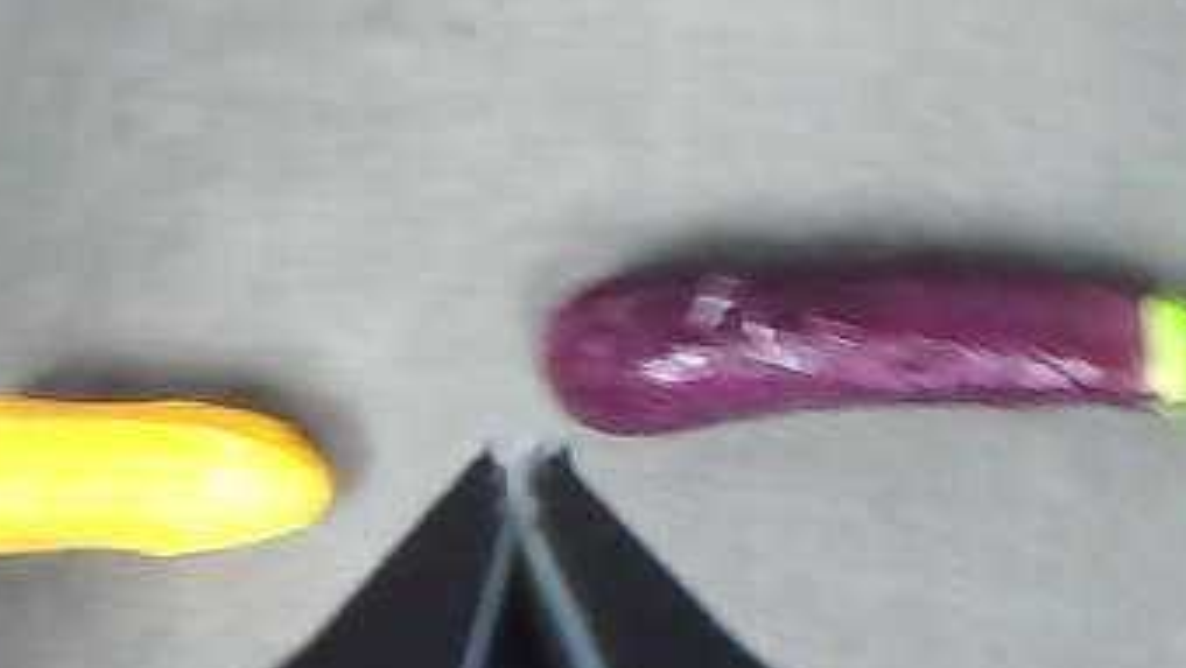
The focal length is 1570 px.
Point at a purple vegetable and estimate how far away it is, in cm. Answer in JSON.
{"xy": [655, 347], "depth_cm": 37.5}
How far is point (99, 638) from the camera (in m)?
0.465
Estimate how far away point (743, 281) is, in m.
0.375
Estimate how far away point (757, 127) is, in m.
0.417
